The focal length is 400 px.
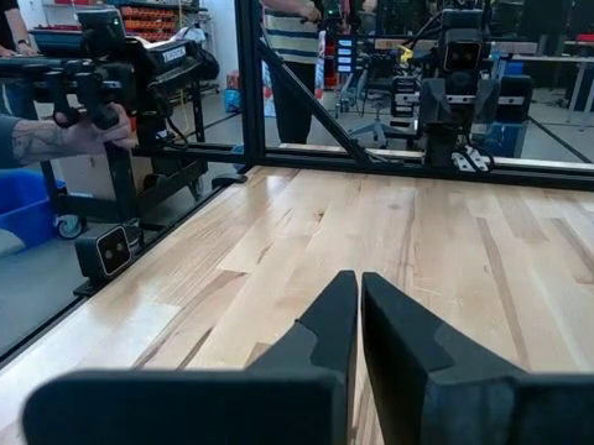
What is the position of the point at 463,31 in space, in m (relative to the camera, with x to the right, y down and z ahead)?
(0.231, -0.265, 0.540)

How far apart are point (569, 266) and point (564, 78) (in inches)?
163.09

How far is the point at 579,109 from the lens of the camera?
12.093 ft

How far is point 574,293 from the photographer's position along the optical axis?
0.404m

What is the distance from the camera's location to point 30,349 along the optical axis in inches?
13.87

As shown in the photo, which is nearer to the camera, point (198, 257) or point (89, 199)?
point (198, 257)

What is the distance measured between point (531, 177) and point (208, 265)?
57.9 cm

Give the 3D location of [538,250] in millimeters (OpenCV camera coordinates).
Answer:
(303, 35, 485)

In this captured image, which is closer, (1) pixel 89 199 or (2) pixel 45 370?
(2) pixel 45 370

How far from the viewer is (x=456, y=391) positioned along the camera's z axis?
0.050 meters

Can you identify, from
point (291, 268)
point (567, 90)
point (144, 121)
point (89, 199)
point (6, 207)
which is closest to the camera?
point (291, 268)

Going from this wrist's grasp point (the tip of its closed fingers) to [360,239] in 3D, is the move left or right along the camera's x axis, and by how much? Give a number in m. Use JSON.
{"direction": "right", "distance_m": 0.066}

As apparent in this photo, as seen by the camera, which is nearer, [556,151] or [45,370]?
[45,370]

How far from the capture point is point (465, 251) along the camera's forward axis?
1.601 ft

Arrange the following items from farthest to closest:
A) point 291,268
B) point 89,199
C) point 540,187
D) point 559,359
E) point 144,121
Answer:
point 89,199, point 144,121, point 540,187, point 291,268, point 559,359

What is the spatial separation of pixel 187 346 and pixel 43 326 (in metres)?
0.139

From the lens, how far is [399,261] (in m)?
0.470

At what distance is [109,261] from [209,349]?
0.167m

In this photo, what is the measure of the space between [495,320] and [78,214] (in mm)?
2253

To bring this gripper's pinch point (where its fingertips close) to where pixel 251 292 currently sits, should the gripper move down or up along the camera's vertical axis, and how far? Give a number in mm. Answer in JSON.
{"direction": "down", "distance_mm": 54}

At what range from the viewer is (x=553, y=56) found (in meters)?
3.599

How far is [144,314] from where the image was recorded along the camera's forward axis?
0.390 meters

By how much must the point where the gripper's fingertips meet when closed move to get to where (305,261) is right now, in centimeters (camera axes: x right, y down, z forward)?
(-0.7, 2.8, 36.6)

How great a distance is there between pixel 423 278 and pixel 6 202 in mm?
2568

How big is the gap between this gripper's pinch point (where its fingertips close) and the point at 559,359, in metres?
0.311

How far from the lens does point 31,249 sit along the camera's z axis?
2.097 meters

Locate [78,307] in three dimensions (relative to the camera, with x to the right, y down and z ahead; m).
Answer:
(-0.210, 0.082, 0.402)
